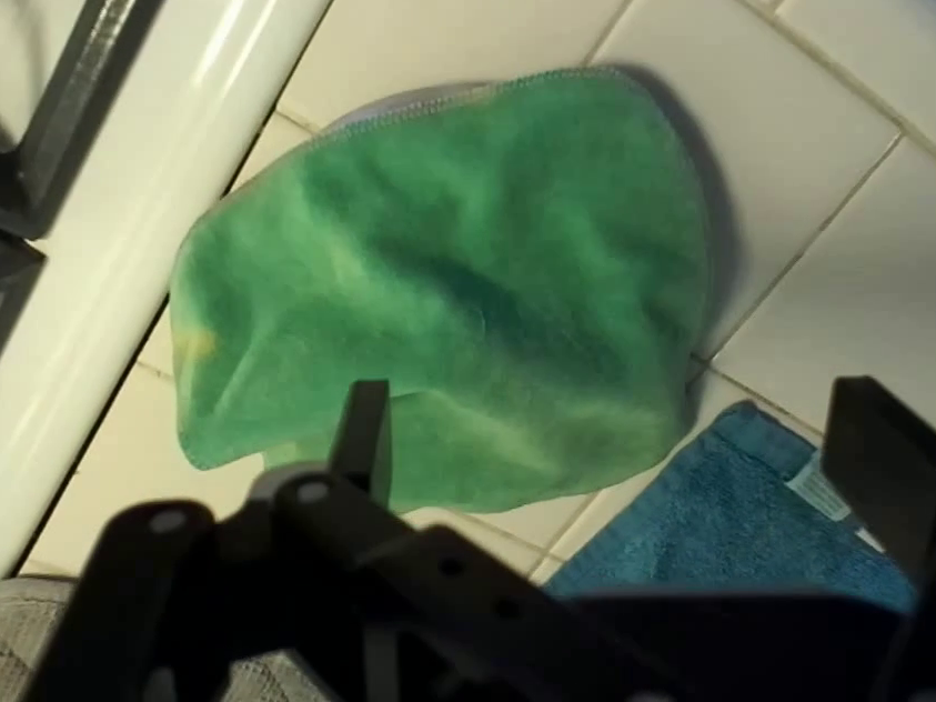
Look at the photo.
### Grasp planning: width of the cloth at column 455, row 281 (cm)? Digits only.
20.8

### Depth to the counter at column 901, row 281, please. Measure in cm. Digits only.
31.5

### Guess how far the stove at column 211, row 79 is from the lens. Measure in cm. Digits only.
27.5

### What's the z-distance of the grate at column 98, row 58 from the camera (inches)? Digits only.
10.5

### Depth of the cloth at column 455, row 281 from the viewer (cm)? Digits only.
25.4

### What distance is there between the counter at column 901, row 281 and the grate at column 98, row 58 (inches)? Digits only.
11.9

